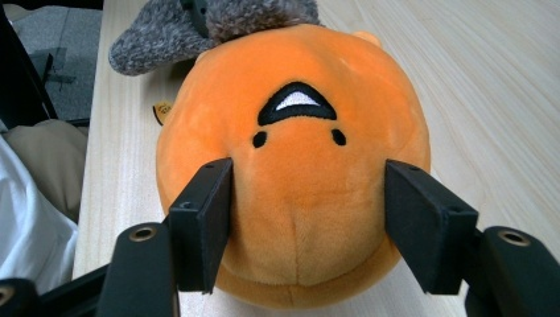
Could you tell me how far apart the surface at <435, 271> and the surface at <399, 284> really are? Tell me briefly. Best guess: 10.0 cm.
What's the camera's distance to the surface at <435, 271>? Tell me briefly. It's roughly 6.9 cm from the lens.
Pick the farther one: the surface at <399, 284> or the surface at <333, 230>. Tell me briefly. the surface at <399, 284>
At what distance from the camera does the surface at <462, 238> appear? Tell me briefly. The depth is 6.6 cm.
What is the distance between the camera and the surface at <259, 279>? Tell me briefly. It's 8.6 cm away.
